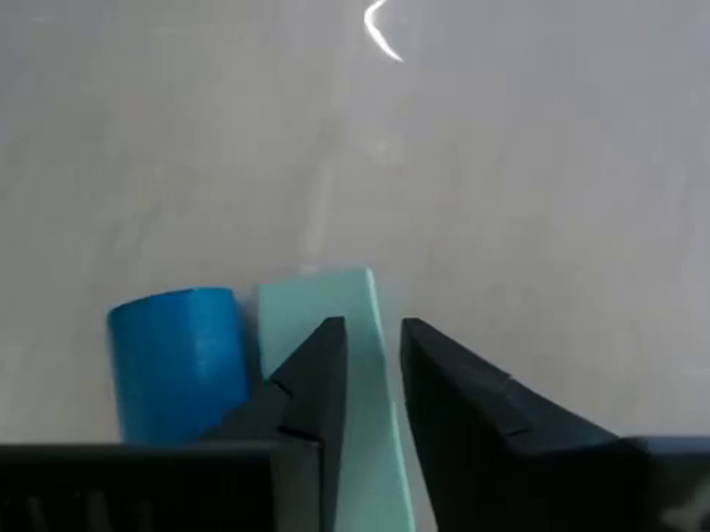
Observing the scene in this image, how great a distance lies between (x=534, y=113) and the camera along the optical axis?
130mm

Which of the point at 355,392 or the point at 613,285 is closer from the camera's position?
the point at 355,392

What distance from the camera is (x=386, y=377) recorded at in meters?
0.104

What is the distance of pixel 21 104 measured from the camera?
13.6 centimetres

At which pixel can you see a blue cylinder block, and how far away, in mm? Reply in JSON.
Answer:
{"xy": [175, 355], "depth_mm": 93}

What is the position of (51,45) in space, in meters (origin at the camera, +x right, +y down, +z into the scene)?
(-0.091, -0.066, 0.139)

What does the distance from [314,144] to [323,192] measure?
0.047 ft

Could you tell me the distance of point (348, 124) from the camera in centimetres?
13.1

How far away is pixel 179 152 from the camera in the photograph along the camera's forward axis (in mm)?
131

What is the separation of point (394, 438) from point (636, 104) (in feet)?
0.353

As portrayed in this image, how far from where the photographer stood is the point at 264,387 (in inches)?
2.84

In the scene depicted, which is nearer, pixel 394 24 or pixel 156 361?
pixel 156 361

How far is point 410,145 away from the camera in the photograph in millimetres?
130

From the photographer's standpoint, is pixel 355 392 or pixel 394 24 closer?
pixel 355 392

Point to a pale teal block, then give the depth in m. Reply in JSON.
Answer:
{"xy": [318, 297], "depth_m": 0.107}

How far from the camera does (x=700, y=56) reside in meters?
0.132

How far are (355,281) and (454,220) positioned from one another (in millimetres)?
34

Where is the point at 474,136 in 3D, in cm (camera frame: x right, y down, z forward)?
(3.2, -3.5, 13.0)

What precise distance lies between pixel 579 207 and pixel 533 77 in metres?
0.038
